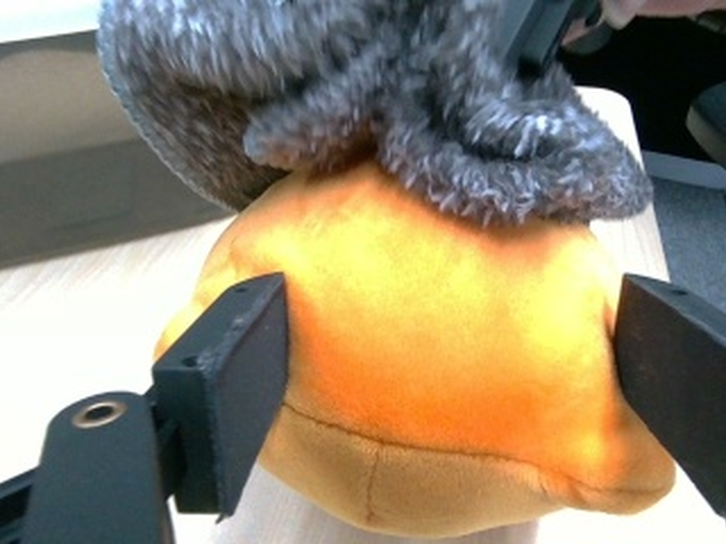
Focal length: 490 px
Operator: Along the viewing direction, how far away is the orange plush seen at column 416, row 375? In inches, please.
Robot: 3.4 in
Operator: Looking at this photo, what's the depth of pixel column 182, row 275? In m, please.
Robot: 0.276 m
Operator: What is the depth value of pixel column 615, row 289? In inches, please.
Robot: 3.7 in
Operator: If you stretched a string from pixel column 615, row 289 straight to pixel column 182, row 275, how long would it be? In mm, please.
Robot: 234 mm
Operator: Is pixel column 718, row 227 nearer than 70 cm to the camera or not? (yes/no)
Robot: no
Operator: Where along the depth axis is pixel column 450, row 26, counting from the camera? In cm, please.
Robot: 9.3 cm
